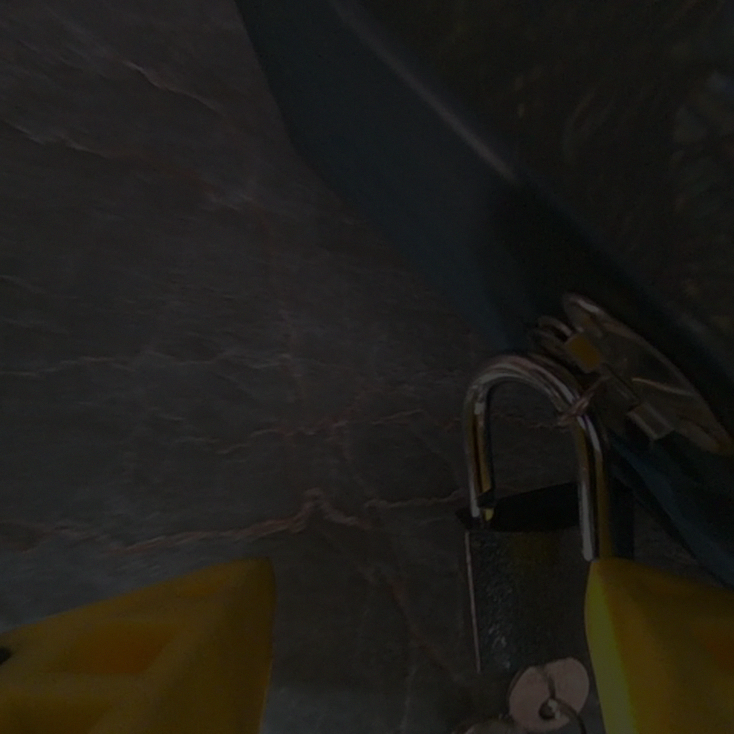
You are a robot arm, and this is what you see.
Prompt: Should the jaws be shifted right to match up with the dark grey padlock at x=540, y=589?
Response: yep

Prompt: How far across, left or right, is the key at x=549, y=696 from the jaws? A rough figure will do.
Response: right 22 mm

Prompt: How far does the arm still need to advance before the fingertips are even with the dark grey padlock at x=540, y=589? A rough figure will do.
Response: 15 mm

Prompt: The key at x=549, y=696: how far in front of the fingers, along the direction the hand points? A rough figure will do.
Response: 6 mm

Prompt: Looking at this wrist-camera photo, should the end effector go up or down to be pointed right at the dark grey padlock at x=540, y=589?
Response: down

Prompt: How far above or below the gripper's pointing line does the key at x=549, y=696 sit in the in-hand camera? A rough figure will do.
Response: down 36 mm

